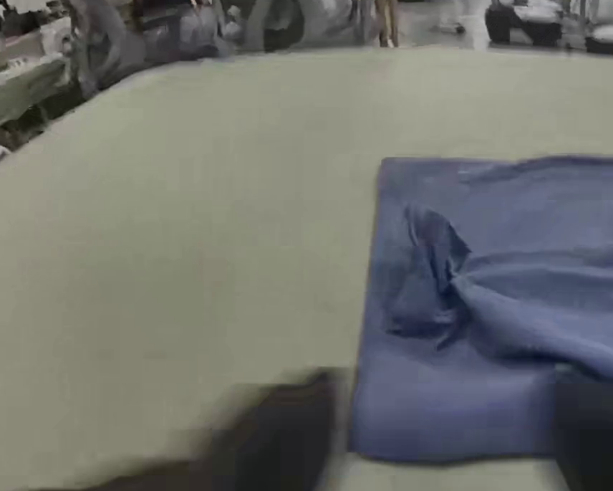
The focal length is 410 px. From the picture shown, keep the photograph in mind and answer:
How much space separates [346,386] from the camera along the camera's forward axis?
197 millimetres

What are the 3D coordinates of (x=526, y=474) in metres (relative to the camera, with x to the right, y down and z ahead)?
(0.082, 0.099, 0.135)

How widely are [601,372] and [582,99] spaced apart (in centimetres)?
50.4

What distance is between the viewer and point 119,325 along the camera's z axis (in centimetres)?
26.7

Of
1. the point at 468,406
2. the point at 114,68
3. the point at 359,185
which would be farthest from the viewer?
the point at 114,68

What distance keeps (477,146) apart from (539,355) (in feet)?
0.897

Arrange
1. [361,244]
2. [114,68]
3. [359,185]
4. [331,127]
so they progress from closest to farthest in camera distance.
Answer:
[361,244] → [359,185] → [331,127] → [114,68]

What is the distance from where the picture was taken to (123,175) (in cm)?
48.1

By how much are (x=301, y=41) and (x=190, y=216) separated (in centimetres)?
96.7

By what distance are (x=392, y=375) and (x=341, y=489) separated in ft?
0.205

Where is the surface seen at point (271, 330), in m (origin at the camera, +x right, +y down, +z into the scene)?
(-0.022, 0.049, 0.240)

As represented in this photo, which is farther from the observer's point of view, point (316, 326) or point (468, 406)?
point (316, 326)

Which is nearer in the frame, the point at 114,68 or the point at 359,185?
the point at 359,185

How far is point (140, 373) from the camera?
23.0 cm

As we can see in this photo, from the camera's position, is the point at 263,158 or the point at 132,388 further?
the point at 263,158

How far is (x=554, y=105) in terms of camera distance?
46.0cm

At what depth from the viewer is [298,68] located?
800mm

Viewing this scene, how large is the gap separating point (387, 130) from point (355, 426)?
361mm

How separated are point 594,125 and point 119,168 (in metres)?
0.604

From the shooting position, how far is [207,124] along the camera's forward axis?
58.4cm

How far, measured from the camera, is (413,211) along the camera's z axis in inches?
11.59

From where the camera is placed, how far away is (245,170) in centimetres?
42.4

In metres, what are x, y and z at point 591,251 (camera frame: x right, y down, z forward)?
(0.181, 0.008, 0.218)
